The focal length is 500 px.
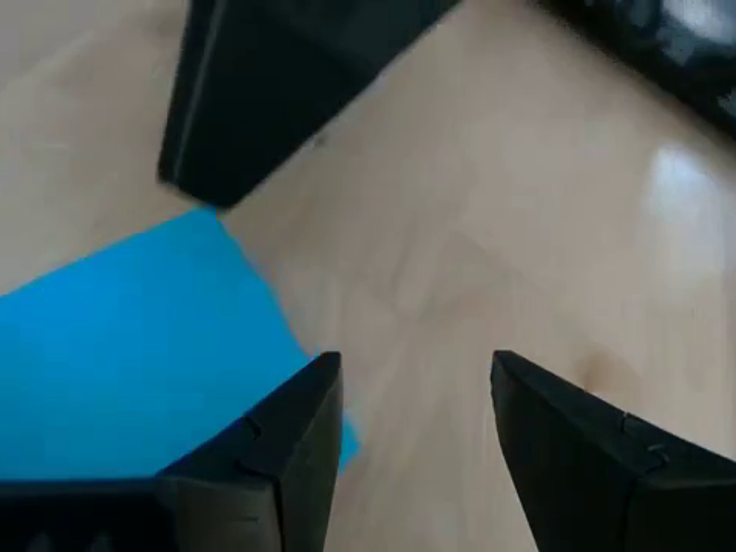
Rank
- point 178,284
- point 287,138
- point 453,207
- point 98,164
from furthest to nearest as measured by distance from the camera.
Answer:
1. point 453,207
2. point 98,164
3. point 178,284
4. point 287,138

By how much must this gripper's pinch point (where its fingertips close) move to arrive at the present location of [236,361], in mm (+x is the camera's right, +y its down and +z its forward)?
(-41, 0, 8)

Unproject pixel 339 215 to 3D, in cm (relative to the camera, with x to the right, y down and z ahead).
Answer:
(-0.9, -2.0, 16.6)

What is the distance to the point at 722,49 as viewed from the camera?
11.25 inches

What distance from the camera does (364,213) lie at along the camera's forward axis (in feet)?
0.56

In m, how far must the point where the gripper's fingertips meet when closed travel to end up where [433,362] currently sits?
0.05

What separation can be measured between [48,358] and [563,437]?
101 mm

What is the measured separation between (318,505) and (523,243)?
14.4 cm

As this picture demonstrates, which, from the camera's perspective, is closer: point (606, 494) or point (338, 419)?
point (606, 494)

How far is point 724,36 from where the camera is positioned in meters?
0.28

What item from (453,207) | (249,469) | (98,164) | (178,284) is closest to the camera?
(249,469)

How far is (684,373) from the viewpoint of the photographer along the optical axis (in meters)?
0.20

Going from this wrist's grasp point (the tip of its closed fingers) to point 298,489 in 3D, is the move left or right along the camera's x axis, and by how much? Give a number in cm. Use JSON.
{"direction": "left", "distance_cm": 1.9}

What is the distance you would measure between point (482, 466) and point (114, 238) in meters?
0.12

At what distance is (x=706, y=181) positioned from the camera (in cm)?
28.0

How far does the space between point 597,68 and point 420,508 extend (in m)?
0.27

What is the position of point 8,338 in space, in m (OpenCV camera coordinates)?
(-0.076, 0.013, 0.103)

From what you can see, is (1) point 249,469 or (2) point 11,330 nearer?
(1) point 249,469

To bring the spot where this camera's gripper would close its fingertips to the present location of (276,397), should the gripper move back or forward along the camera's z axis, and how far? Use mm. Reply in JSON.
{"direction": "back", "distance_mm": 28}

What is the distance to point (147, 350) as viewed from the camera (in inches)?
4.35

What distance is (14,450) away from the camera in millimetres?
97

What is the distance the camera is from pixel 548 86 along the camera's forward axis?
0.26 metres

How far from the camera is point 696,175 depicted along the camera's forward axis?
27.8 centimetres

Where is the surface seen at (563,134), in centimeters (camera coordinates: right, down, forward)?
(9.6, -6.9, 24.3)

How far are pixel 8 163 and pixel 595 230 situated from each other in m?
0.21

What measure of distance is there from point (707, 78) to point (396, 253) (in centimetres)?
25.8
